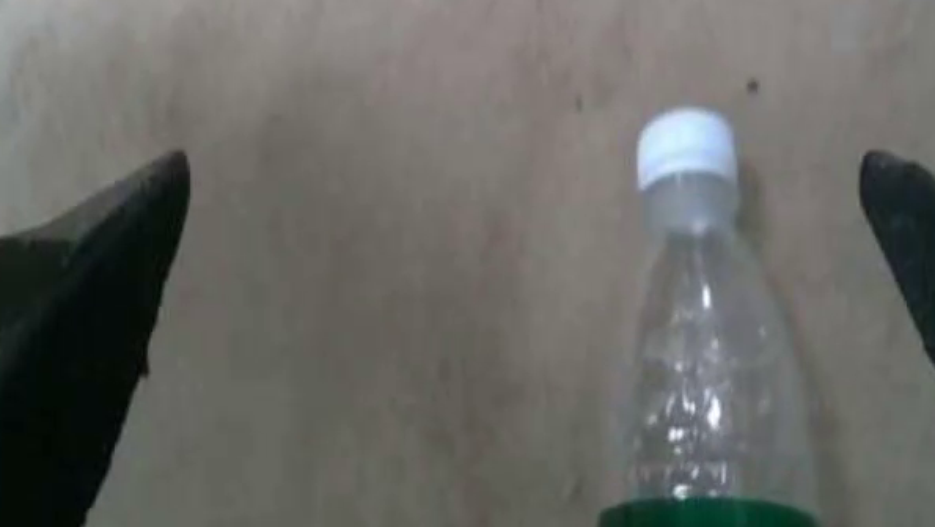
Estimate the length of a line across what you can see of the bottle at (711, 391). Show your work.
Physical size: about 5.1 cm
Edge pixels: (619, 391), (802, 391)
Apparent size = 802 - 619 = 183 px
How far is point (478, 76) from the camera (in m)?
0.300
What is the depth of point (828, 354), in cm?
23.3
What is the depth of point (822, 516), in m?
0.221
